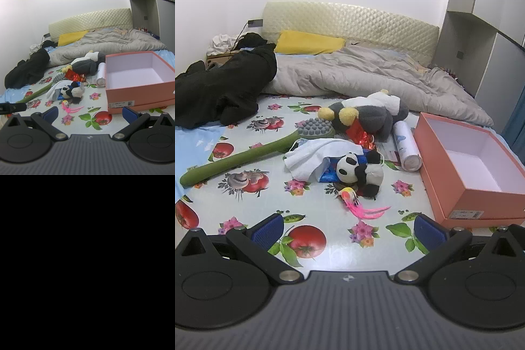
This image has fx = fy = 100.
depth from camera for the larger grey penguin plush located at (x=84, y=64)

Estimated at 0.588 m.

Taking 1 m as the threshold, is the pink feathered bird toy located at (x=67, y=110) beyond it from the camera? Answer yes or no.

No

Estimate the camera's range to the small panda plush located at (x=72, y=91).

About 0.467 m.

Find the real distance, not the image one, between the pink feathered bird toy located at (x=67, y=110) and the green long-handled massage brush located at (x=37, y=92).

Roughly 0.283 m in a straight line.

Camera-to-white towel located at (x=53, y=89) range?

It's 0.536 m away.

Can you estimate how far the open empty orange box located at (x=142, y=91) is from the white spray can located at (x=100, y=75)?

Roughly 0.269 m in a straight line.

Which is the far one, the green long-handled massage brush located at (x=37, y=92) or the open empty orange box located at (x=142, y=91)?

The green long-handled massage brush is deeper.

